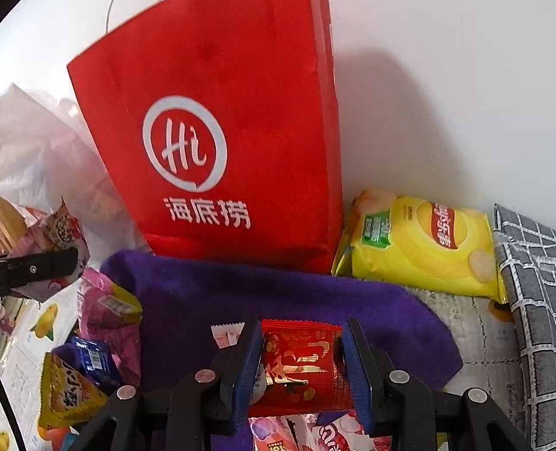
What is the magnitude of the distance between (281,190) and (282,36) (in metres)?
0.108

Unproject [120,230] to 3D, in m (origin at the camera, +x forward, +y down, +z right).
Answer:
(0.307, 0.001, -0.207)

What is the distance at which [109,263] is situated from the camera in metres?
0.280

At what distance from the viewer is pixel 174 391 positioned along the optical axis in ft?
0.214

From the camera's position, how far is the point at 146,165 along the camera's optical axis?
8.64 inches

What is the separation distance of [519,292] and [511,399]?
0.320ft

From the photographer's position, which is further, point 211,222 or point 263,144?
point 211,222

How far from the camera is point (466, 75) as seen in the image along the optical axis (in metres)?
0.195

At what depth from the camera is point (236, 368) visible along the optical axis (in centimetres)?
7.8

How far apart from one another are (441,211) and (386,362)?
0.737 ft

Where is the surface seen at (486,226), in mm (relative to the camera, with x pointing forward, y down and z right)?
(233, -7, 232)

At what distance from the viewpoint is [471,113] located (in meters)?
0.217

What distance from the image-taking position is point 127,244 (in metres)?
0.316

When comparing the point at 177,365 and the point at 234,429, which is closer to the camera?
the point at 234,429

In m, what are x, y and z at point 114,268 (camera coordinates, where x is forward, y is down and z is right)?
(0.280, 0.046, -0.202)

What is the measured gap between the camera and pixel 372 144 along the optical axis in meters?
0.279

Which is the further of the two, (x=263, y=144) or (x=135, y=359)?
(x=135, y=359)

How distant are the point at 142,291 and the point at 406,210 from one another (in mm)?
310

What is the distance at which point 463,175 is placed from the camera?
261 mm

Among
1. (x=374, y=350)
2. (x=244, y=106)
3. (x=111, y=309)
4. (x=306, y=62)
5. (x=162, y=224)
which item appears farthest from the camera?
(x=162, y=224)

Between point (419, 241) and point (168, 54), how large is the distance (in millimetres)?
259

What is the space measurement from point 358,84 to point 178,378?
0.334 metres

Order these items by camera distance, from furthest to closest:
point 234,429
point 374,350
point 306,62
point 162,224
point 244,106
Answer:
1. point 162,224
2. point 244,106
3. point 306,62
4. point 374,350
5. point 234,429
